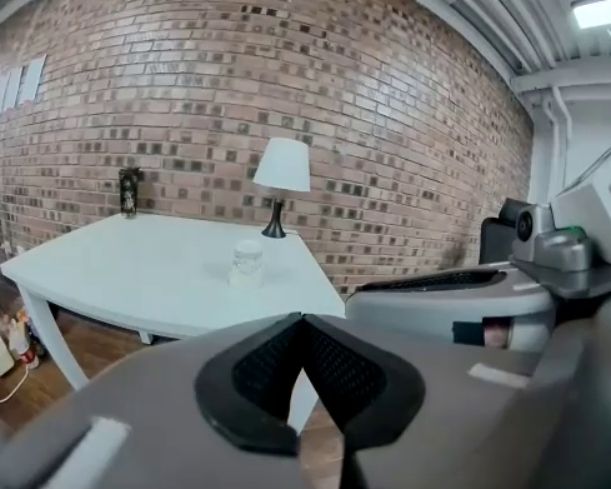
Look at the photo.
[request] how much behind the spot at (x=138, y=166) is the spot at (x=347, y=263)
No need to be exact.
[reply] about 0.40 meters
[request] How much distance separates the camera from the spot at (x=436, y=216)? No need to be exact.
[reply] about 1.07 meters
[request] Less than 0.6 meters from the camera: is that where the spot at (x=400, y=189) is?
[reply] nope
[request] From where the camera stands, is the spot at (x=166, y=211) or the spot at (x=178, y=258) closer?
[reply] the spot at (x=178, y=258)
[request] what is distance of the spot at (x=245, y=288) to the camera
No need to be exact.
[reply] about 0.39 meters
